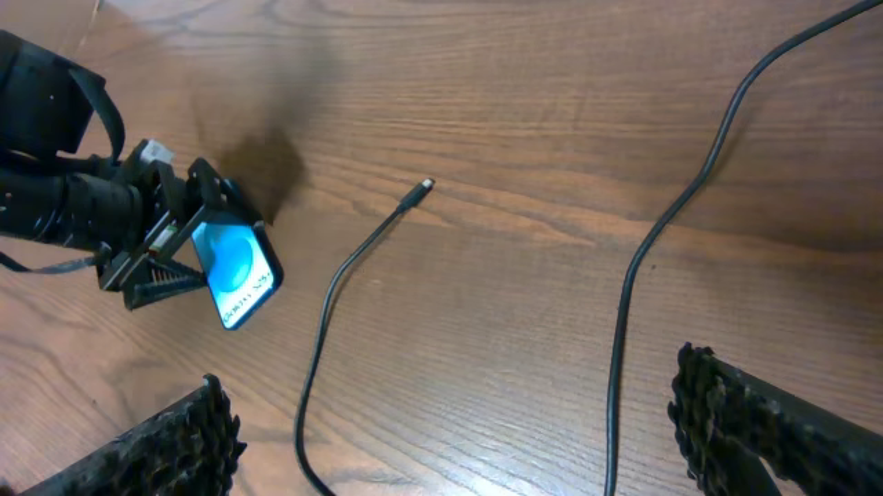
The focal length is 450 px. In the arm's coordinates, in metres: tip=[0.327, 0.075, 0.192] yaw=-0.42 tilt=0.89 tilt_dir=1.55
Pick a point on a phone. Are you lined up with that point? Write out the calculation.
Phone: at (235, 250)
Spot straight below the gripper: (584, 418)
Gap right in the picture ~ -0.296 m
Gap up in the picture ~ 0.145 m
Picture right, in the arm's axes = (cos(yaw), sin(yaw)) = (cos(-0.42), sin(-0.42)) = (0.913, -0.408)
Picture up, in the arm's axes = (-sin(yaw), cos(yaw)) = (0.408, 0.913)
Move = gap right * picture right + gap up * picture up = -0.296 * (0.913, -0.408) + 0.145 * (0.408, 0.913) = (-0.211, 0.253) m
New position = tip + move = (0.327, 0.075) + (-0.211, 0.253) = (0.116, 0.328) m
Length of the move = sqrt((-0.211)**2 + 0.253**2) = 0.329 m
Lined up (within 0.02 m)? 0.329 >= 0.02, so no
